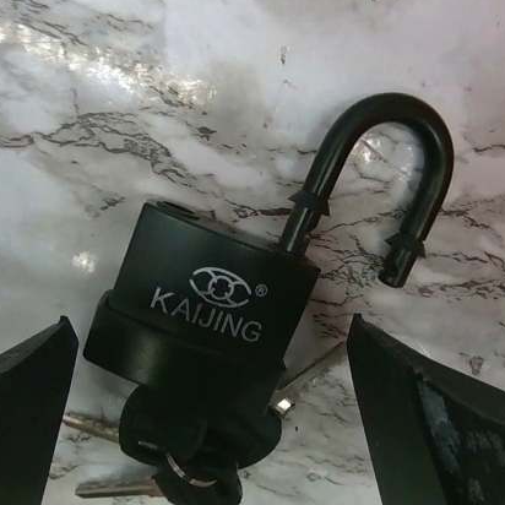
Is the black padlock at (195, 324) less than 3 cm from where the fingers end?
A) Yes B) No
A
